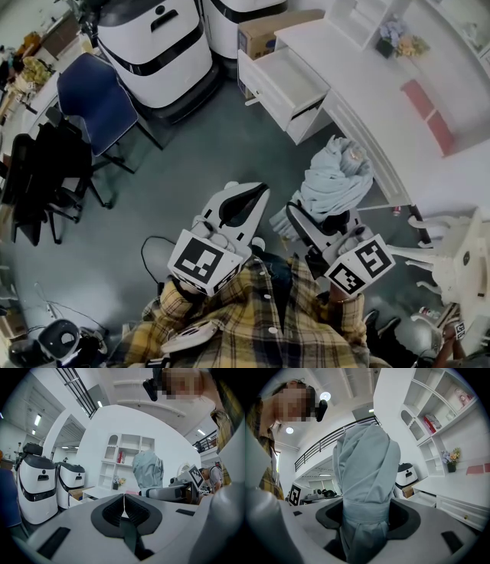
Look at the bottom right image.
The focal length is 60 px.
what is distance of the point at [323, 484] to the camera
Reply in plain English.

4.49m, roughly.

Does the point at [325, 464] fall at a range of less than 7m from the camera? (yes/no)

yes

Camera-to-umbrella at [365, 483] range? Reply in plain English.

The camera is 0.07m from the umbrella at [365, 483].

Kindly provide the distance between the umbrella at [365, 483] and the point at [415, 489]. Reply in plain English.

roughly 0.92m

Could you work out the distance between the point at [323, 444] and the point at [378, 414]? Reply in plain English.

They're about 2.77m apart.

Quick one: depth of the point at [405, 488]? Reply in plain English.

0.84m from the camera.

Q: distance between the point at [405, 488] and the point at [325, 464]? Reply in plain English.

Just about 3.77m.

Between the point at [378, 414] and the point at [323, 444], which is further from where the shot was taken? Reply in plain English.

I think the point at [323, 444].

